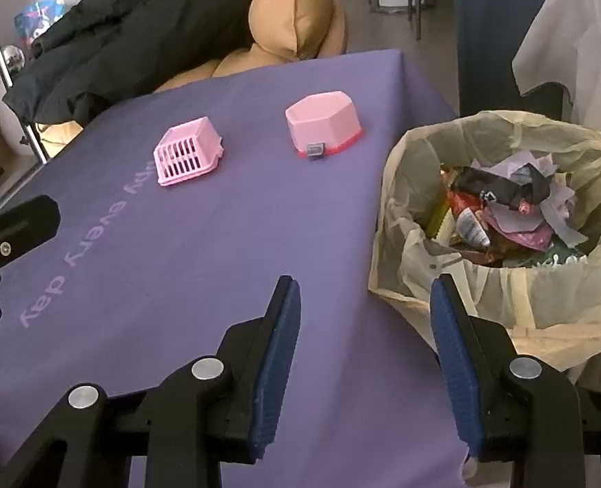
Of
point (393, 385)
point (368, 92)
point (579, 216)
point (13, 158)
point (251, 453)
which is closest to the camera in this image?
point (251, 453)

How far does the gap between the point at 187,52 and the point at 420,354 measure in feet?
2.440

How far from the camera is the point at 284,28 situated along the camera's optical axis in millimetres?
656

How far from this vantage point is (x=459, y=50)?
540mm

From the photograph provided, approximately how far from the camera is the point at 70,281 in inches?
12.77

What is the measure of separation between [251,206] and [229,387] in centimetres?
25.8

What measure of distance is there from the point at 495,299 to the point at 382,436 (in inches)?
4.14

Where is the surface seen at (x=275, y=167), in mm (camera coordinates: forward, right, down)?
(369, -23, -67)

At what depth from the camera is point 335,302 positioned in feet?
0.794

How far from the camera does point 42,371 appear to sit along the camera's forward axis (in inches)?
9.86

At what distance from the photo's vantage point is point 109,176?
1.539 feet

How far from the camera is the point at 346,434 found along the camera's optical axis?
199 millimetres

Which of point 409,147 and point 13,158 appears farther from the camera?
point 13,158

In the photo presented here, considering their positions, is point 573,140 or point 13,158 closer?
point 573,140

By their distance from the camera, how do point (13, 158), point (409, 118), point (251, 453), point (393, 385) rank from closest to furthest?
1. point (251, 453)
2. point (393, 385)
3. point (409, 118)
4. point (13, 158)

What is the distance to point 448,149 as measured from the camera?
383 mm

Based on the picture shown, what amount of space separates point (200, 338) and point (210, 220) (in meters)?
0.117

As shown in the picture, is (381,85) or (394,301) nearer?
(394,301)

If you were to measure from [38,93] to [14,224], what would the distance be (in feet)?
2.709

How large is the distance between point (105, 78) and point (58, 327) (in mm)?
582

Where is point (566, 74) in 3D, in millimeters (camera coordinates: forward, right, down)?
(473, 366, -228)

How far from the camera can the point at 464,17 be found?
1.649 ft

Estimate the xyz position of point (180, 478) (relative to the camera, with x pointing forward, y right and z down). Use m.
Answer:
(0.058, -0.020, 0.037)
